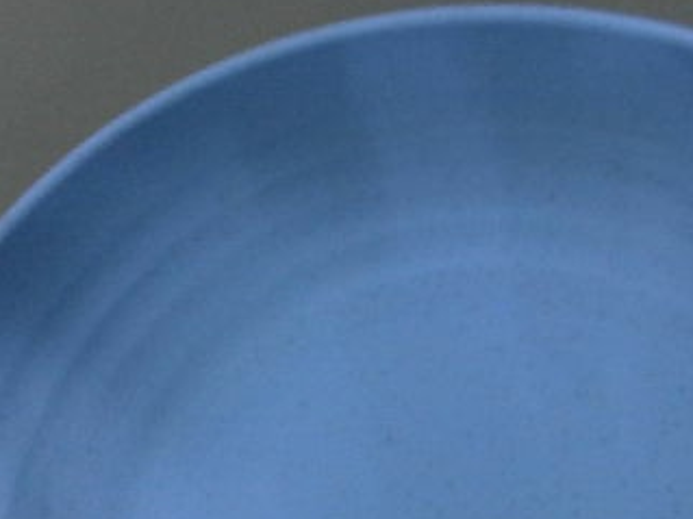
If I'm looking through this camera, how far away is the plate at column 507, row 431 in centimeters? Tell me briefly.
17 cm, roughly.

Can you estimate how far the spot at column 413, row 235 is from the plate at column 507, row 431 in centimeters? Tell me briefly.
roughly 4 cm

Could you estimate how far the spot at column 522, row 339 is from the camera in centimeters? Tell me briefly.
About 17 cm from the camera.

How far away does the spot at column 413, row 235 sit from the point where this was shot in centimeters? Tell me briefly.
Looks like 18 cm.

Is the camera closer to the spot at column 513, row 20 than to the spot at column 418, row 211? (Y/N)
Y.

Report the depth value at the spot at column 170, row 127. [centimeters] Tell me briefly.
Roughly 17 cm from the viewpoint.

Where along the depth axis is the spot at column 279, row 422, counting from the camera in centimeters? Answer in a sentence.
I'd say 19 cm.

